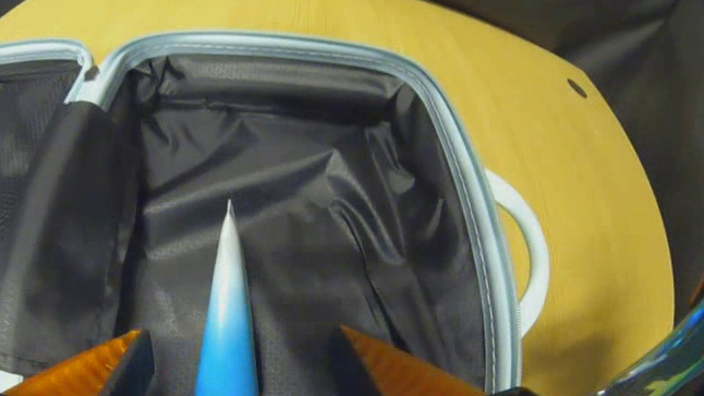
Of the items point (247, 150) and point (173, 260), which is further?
point (247, 150)

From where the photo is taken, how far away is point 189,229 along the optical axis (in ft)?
0.594

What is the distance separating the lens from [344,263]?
8.06 inches

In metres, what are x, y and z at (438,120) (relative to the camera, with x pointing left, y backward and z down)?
(-0.058, -0.216, -0.055)

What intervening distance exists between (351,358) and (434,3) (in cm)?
65.2

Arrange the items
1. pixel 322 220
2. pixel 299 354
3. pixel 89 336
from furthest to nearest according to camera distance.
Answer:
pixel 322 220 > pixel 299 354 > pixel 89 336

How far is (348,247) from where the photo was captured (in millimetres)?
211

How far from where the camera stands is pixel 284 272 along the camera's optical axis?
0.188 meters

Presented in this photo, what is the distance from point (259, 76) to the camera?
0.713 ft

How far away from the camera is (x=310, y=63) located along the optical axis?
0.731ft

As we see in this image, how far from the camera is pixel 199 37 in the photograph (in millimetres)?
190

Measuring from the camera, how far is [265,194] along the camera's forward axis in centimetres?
21.0

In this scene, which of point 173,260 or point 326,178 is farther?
point 326,178

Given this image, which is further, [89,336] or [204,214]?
[204,214]

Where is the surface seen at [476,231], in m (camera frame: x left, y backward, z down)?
(-0.069, -0.180, 0.020)

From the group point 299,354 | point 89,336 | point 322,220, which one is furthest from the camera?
point 322,220

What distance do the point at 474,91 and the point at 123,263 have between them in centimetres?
41.5

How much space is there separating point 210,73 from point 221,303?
168 millimetres

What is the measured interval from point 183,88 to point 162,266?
0.138 m

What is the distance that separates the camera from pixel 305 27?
14.09 inches

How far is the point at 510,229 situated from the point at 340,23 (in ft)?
1.065

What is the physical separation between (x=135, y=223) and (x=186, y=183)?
44 mm

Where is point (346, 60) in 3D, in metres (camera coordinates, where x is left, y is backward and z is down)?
(-0.001, -0.228, -0.108)
